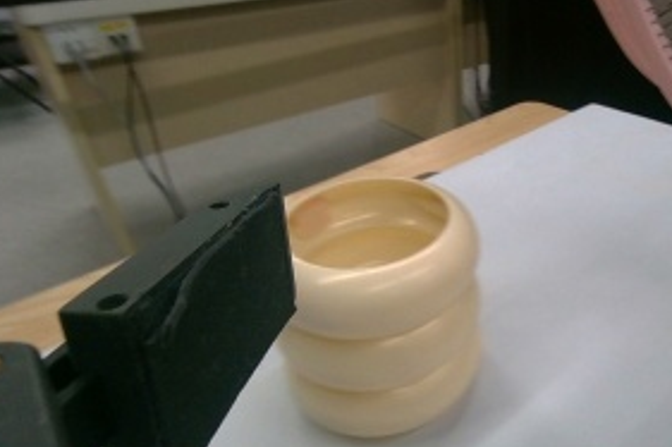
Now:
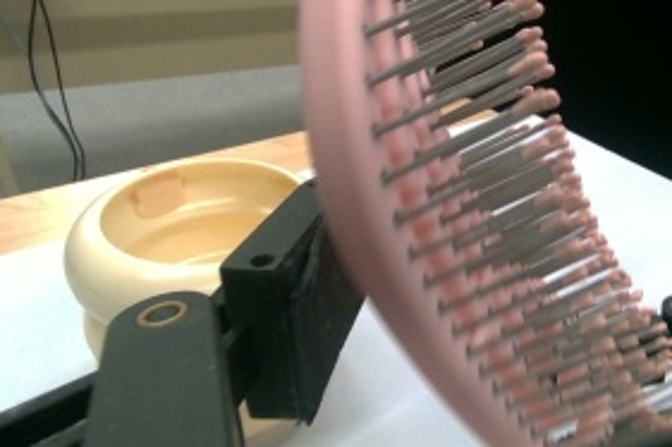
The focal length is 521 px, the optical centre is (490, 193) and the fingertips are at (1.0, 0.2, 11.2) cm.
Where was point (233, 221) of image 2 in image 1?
[378, 233]
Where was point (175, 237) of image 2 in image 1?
[332, 252]
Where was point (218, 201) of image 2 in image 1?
[360, 218]
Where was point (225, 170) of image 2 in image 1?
[362, 189]
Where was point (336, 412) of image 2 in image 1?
[488, 400]
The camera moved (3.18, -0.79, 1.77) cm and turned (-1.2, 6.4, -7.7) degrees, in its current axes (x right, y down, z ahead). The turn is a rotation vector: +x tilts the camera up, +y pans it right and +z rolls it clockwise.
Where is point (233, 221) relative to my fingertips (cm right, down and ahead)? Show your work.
Match in image 1: (378, 233)
Lens distortion: small
Without the rotation = (378, 233) rotated by (1.2, -6.4, 7.7) degrees = (312, 203)
Shift in x = 312 - 233 = 79 px
Pixels from centre = 312 - 490 = -178 px
Depth = (focal length * move right - pixels from centre * move ahead) / shift = (521 * 3.18 - (-178) * 1.77) / 79 = (1656.78 - (-315.06)) / 79 = 1971.84 / 79 = 25.0 cm
Right of the camera = (x - centre x) * depth / focal length = (233 - 490) * 25.0 / 521 = -12.3 cm
Down from the camera = (y - centre y) * depth / focal length = (221 - 193) * 25.0 / 521 = 1.3 cm
Offset = (right, down, depth) - fingertips = (-12.3, 1.3, 25.0) - (1.0, 0.2, 11.2) = (-13.3, 1.1, 13.8) cm
Between the fingers? no
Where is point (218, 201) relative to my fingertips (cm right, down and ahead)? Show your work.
Match in image 1: (360, 218)
Lens distortion: small
Without the rotation = (360, 218) rotated by (1.2, -6.4, 7.7) degrees = (295, 186)
Shift in x = 295 - 218 = 77 px
Pixels from centre = 295 - 490 = -195 px
Depth = (focal length * move right - pixels from centre * move ahead) / shift = (521 * 3.18 - (-195) * 1.77) / 77 = (1656.78 - (-345.15)) / 77 = 2001.93 / 77 = 26.0 cm
Right of the camera = (x - centre x) * depth / focal length = (218 - 490) * 26.0 / 521 = -13.6 cm
Down from the camera = (y - centre y) * depth / focal length = (201 - 193) * 26.0 / 521 = 0.4 cm
Offset = (right, down, depth) - fingertips = (-13.6, 0.4, 26.0) - (1.0, 0.2, 11.2) = (-14.6, 0.2, 14.8) cm
Between the fingers? no
